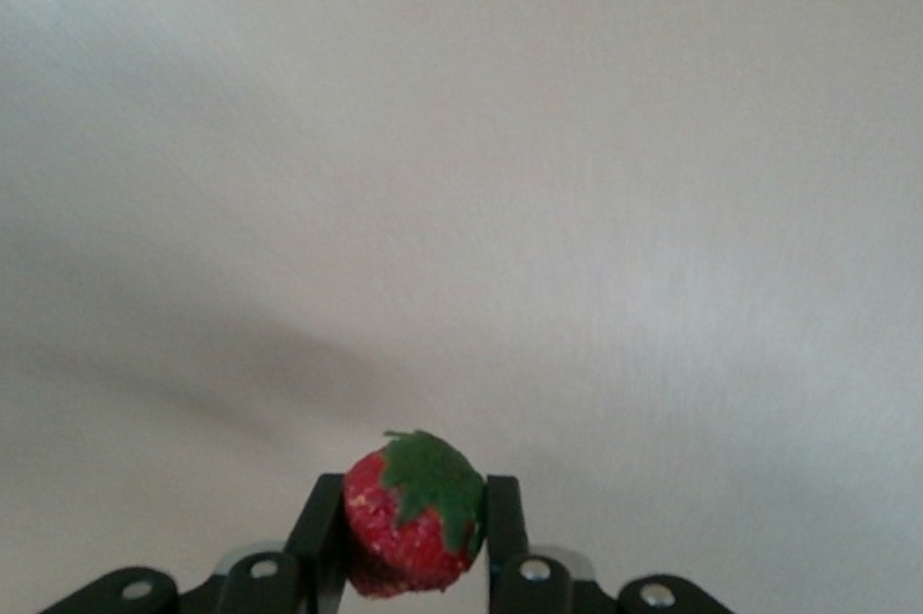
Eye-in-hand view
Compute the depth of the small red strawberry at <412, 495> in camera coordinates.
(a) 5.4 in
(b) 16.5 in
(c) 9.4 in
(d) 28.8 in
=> a
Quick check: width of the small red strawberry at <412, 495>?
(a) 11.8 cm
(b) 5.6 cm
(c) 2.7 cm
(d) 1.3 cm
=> c
